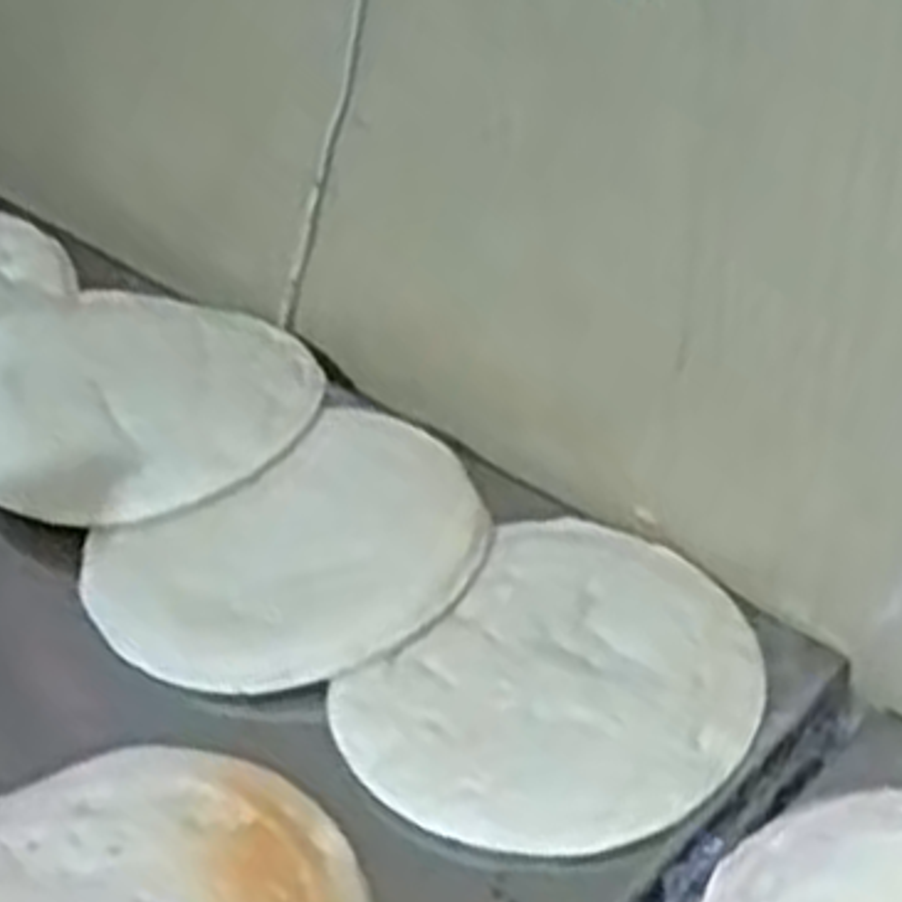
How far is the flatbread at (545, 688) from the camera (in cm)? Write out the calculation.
Endpoints: (326, 693), (768, 693)
True size ~ 21.0 cm
Apparent size = 768 - 326 = 442 px
Focal length ~ 1830 px
Depth = focal length * true size / apparent size = 1830 * 21.0 / 442 = 86.9 cm
